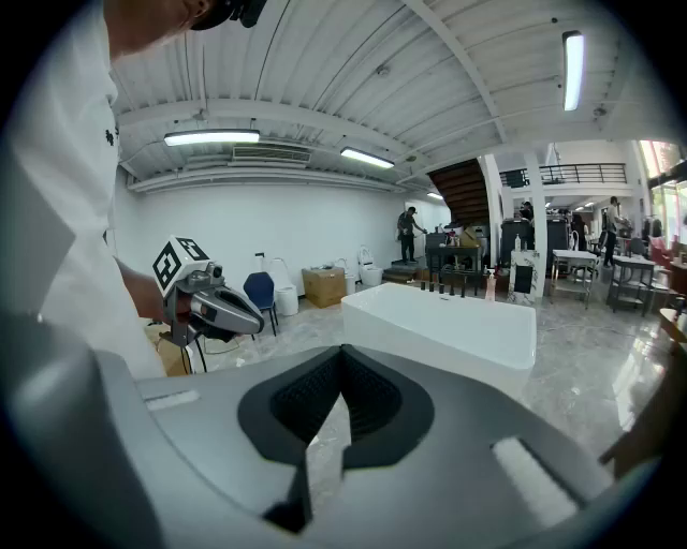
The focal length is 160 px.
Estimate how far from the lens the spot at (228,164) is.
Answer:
200.7 centimetres.
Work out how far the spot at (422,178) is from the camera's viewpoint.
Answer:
381.7 centimetres.
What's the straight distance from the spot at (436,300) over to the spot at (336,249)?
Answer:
280.5 centimetres.
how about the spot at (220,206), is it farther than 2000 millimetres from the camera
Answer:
Yes.
